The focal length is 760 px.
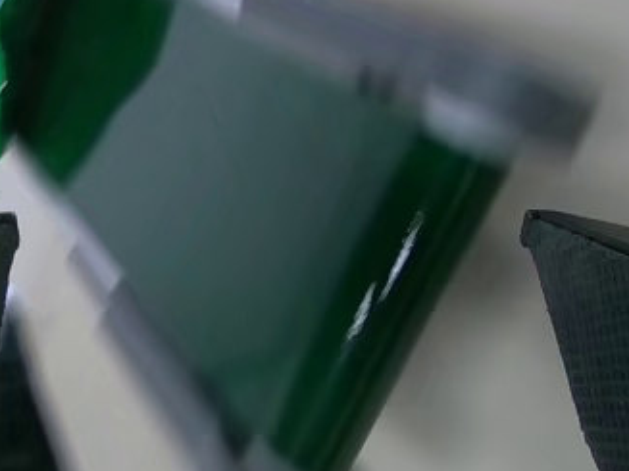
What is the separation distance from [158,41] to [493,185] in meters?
0.12

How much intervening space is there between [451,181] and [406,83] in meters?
0.02

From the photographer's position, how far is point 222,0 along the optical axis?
19.8 centimetres

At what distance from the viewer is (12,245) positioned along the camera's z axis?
0.10 meters

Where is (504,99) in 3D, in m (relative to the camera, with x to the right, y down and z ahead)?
(0.032, -0.023, 0.132)

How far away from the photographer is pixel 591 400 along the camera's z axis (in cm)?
9.5

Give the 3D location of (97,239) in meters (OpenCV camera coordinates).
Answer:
(-0.067, 0.002, 0.226)

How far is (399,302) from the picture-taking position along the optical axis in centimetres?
14.5

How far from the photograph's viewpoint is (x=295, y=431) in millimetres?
156

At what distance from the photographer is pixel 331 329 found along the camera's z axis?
0.15 meters

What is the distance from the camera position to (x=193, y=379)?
17.9 centimetres

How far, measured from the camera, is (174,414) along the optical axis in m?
0.18

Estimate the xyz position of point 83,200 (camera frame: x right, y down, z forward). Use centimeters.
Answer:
(-7.4, -1.1, 23.6)

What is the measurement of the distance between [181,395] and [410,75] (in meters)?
0.09

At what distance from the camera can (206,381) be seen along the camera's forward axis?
17.5 centimetres
